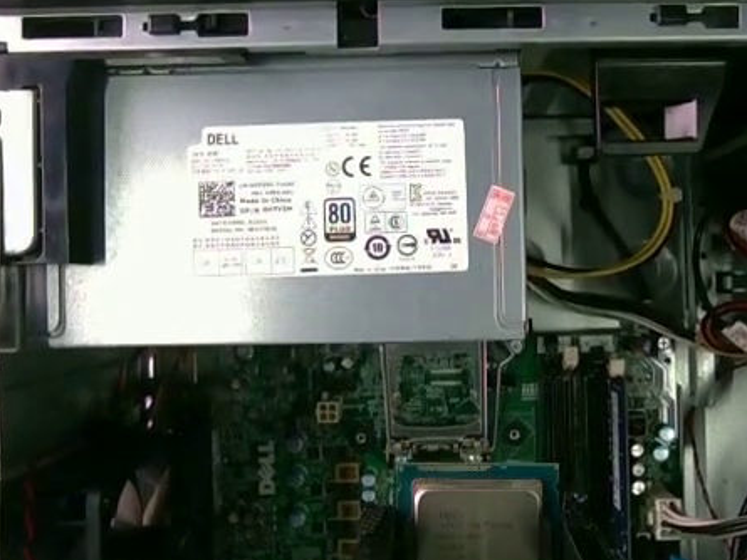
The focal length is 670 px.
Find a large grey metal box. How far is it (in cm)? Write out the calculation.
Position in the image: (161, 289)
Edges: (283, 62), (289, 342)
Span in the image = √((289 − 283)² + (342 − 62)²) = 280 px
Physical span ≈ 7.8 cm
Distance = focal length × physical span ÷ span in the image = 670 × 7.8 ÷ 280 = 18.7 cm
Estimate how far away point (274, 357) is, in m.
0.325
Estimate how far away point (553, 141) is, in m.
0.339
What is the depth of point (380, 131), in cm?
18.5
